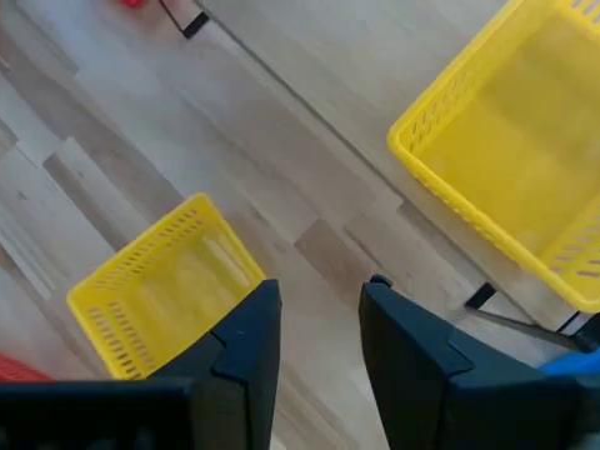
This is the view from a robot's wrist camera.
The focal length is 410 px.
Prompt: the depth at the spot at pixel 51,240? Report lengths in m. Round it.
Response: 0.41 meters

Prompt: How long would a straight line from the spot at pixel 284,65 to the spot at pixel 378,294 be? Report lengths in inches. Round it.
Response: 8 inches

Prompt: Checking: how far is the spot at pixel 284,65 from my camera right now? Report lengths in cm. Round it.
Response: 25 centimeters

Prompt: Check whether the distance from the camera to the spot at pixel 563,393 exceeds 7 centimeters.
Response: No

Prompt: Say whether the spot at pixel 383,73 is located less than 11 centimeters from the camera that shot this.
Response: No

